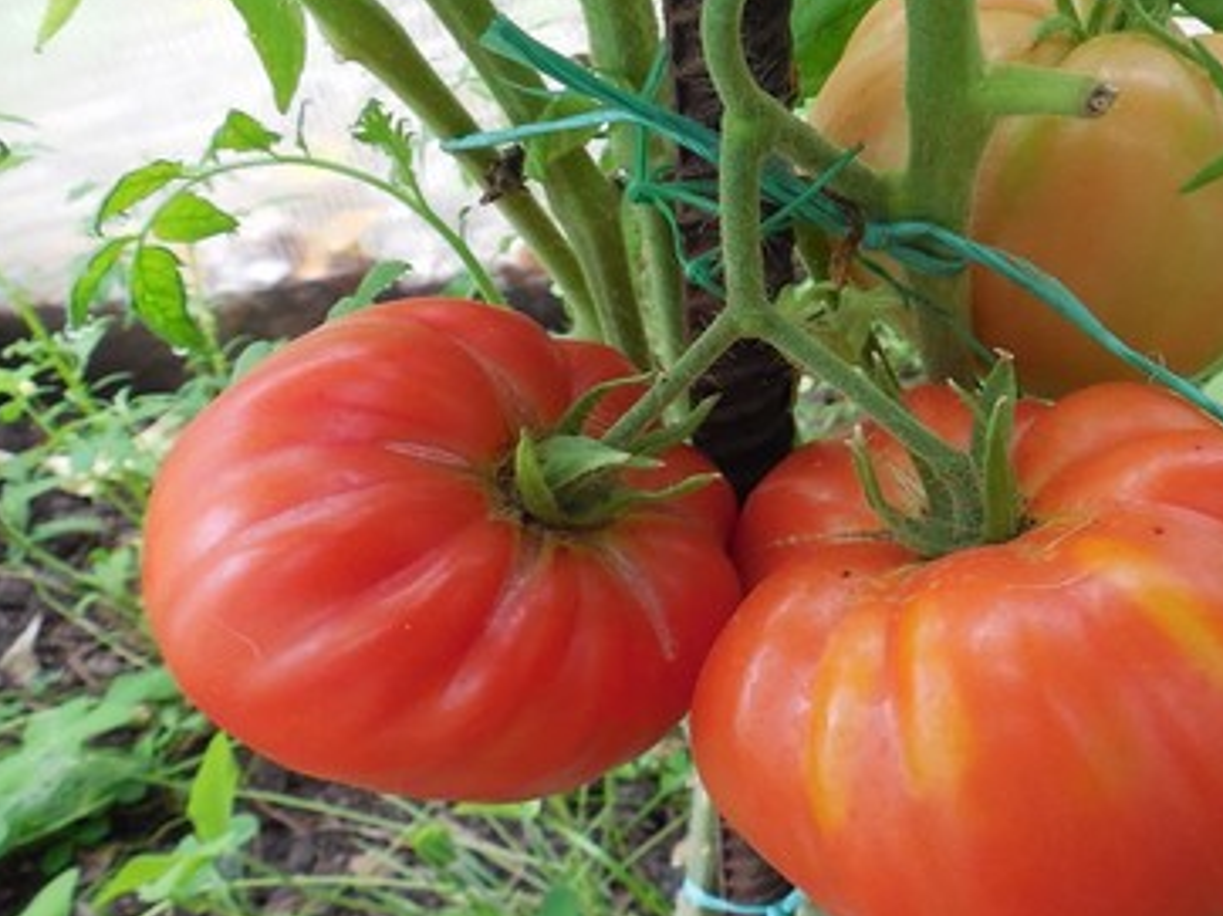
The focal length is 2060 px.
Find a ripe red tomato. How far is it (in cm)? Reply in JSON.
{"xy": [1042, 691], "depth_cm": 28.6}
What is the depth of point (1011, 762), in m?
0.28
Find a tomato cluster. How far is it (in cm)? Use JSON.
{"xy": [815, 596], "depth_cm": 31.2}
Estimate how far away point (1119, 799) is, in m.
0.28
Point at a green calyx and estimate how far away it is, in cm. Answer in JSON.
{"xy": [589, 471], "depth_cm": 32.3}
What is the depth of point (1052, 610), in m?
0.29
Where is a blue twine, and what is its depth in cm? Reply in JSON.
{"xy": [802, 207], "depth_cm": 32.7}
